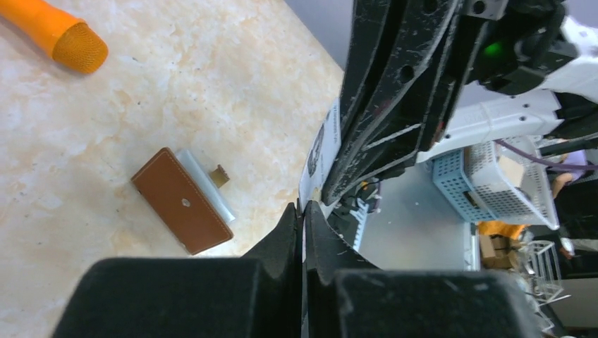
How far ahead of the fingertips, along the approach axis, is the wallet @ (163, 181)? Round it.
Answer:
10cm
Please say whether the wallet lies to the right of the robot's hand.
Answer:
No
